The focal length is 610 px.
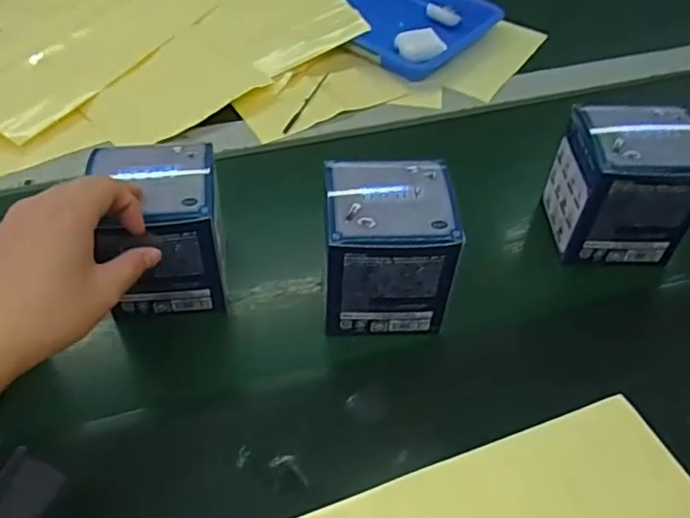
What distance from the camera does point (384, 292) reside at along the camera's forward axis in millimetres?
392

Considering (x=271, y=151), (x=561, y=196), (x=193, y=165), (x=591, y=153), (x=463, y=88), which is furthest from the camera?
(x=463, y=88)

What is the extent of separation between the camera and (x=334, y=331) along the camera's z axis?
42.2cm

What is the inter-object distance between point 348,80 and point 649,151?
308 mm

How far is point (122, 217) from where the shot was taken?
1.081ft

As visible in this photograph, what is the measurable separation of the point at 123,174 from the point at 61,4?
1.426ft

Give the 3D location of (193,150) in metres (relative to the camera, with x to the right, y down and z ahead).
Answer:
(-0.103, -0.073, 0.409)

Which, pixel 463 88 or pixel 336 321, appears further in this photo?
pixel 463 88

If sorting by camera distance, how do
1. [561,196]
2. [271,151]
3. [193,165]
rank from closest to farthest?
1. [193,165]
2. [561,196]
3. [271,151]

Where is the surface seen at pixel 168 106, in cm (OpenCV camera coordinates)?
(-16.9, -14.6, 58.0)

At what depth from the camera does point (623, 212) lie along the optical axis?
17.41 inches

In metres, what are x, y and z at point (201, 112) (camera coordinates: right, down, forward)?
(-0.137, -0.139, 0.579)

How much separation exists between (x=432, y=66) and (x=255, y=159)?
0.724 feet

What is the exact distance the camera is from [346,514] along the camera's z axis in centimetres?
33.9

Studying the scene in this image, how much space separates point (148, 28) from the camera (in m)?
0.669

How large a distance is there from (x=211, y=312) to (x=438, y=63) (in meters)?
0.376

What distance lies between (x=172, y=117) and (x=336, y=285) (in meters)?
0.286

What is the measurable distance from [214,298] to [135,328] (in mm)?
64

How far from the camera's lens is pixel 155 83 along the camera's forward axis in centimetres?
59.7

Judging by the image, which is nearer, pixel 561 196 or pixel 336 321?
pixel 336 321

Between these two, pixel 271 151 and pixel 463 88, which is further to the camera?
pixel 463 88

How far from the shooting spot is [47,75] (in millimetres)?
605

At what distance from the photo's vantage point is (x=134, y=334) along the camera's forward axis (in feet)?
1.428
